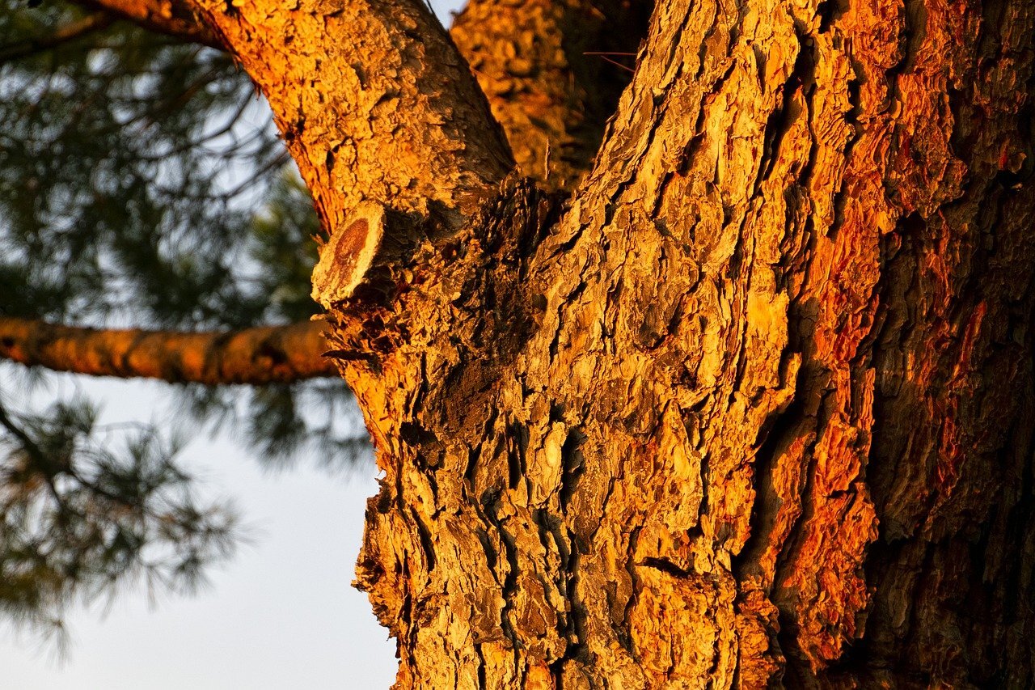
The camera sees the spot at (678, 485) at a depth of 92.6 cm.
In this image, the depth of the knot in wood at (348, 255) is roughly 102.5 cm.
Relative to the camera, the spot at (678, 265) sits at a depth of 95.1 cm.
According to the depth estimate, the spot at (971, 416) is 91.6 cm from the camera.
